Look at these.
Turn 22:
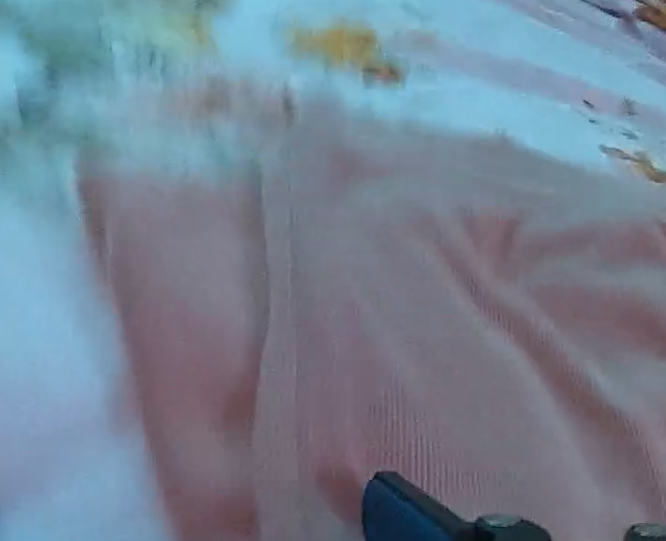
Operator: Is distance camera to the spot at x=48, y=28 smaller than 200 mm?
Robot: no
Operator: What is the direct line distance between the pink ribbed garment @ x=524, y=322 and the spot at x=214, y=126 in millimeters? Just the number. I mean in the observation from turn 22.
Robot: 149
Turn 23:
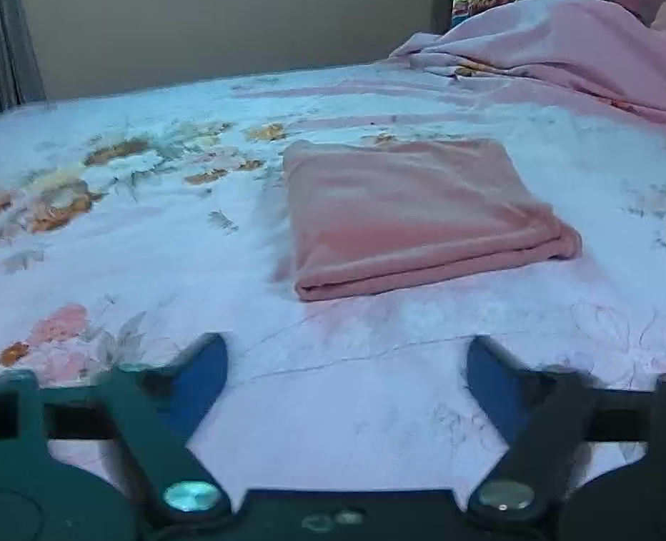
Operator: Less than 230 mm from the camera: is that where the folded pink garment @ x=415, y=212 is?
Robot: no
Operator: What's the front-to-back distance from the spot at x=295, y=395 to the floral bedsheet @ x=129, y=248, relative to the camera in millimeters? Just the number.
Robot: 198
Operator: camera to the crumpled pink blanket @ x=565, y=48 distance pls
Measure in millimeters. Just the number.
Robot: 881
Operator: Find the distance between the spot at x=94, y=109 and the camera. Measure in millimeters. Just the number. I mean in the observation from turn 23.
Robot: 1190
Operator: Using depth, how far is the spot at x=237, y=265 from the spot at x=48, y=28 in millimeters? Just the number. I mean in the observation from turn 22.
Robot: 224
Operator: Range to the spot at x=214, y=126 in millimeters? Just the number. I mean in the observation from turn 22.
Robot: 286
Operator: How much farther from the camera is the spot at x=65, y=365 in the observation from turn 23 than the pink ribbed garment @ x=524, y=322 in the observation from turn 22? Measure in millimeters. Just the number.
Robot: 157
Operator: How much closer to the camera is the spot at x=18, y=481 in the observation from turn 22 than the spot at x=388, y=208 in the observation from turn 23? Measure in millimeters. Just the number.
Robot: 360
